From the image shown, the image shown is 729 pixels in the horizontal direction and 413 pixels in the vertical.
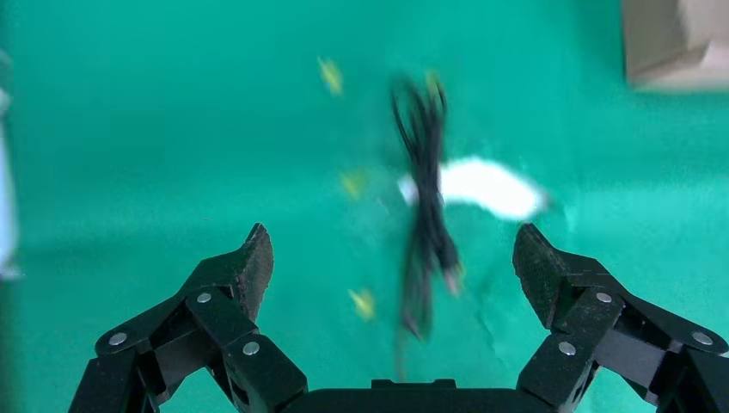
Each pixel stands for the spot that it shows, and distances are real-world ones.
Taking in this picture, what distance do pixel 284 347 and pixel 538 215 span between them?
0.188 m

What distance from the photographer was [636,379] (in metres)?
0.095

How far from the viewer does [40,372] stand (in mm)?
196

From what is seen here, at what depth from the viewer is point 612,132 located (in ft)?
0.893

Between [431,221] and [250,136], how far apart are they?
12.3 centimetres

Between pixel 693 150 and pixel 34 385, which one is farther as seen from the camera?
pixel 693 150

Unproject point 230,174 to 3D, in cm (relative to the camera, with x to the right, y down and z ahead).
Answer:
(-7.9, -2.1, 21.7)

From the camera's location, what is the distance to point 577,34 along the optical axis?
0.884ft

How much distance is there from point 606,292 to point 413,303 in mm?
147

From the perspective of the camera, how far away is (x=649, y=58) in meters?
0.254

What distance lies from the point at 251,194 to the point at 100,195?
0.080 m

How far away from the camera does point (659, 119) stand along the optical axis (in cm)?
28.0

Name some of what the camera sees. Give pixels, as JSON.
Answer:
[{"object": "thin bundled mouse cable", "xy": [426, 207]}]

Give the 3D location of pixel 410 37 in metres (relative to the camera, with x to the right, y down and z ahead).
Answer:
(0.028, -0.113, 0.243)

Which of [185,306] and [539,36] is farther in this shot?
[539,36]

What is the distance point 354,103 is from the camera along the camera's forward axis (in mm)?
233

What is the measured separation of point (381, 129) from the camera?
0.237 m

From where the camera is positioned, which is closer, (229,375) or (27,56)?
(229,375)
